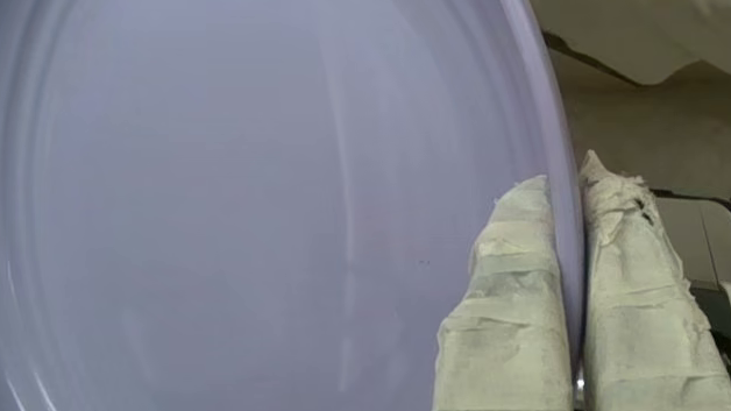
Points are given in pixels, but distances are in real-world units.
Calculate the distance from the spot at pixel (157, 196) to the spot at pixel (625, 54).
about 0.639 m
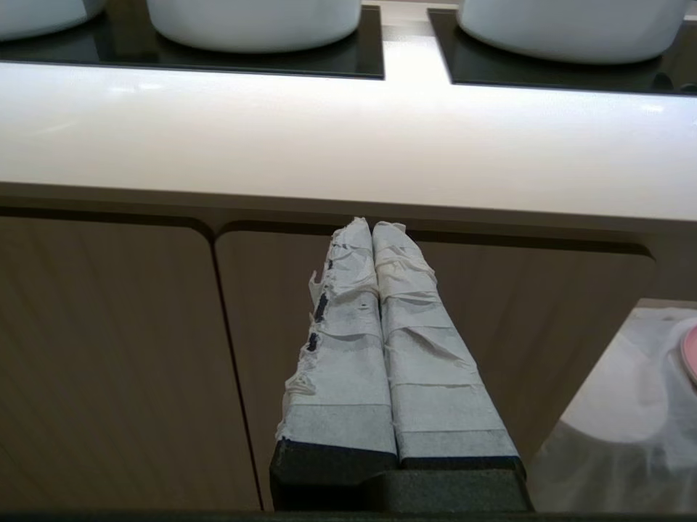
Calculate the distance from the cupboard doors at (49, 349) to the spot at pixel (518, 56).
about 0.749 m
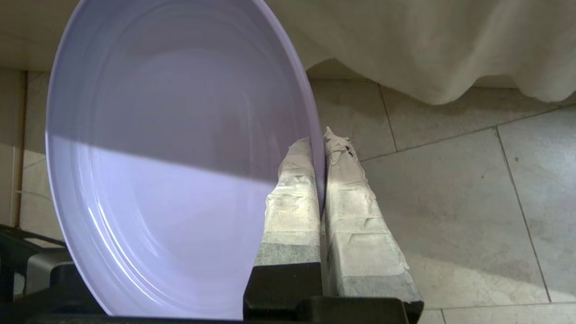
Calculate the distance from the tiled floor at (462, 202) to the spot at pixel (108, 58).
about 0.627 m
